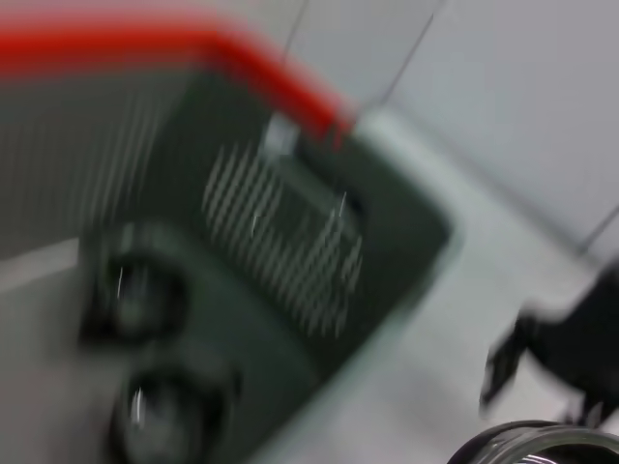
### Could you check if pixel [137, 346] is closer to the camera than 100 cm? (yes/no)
Yes

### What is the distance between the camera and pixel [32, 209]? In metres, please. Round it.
Approx. 0.43 m

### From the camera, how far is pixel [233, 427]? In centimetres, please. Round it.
Approx. 44 cm

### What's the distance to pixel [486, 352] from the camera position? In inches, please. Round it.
Approx. 25 in

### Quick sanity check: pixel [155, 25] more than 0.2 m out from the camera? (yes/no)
Yes

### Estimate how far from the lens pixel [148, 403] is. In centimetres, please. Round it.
Approx. 37 cm

